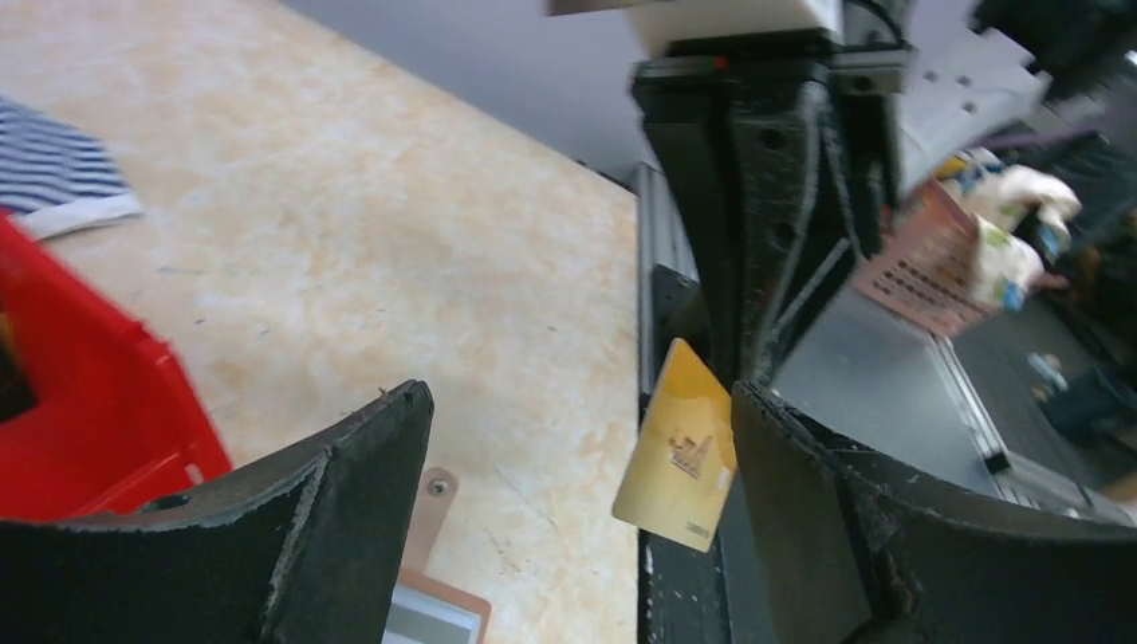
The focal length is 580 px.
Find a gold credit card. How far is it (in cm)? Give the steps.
Location: (680, 468)
Edges: (658, 534), (714, 378)
Size in pixels = sqrt((714 - 658)**2 + (534 - 378)**2) = 166 px
Actual size ~ 5.4 cm
Depth = focal length * actual size / size in pixels = 580 * 5.4 / 166 = 18.9 cm
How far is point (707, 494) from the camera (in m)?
0.203
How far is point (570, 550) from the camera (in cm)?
36.6
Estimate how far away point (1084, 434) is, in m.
3.311
